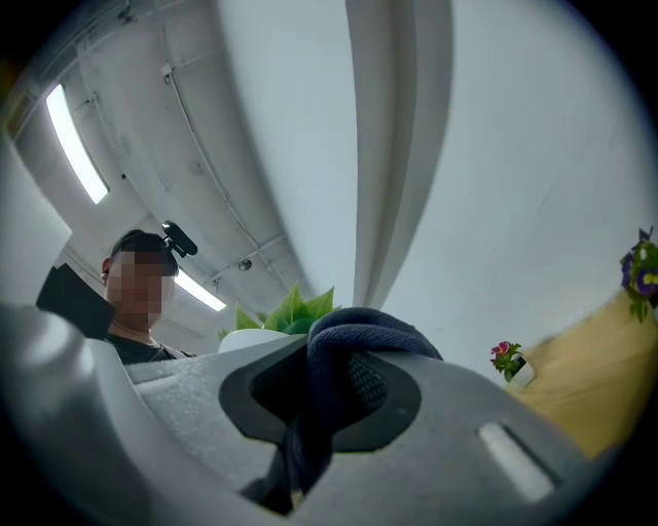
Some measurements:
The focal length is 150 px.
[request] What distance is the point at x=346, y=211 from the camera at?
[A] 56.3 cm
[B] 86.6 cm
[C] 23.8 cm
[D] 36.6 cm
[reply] A
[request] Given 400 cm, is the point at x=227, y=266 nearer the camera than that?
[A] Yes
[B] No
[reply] A
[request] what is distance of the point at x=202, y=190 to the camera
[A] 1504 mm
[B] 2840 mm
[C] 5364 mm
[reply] A
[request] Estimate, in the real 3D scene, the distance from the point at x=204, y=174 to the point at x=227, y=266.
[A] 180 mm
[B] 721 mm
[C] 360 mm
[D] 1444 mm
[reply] D
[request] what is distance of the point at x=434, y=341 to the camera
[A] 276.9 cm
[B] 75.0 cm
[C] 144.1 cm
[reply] B
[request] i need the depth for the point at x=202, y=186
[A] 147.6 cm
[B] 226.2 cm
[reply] A
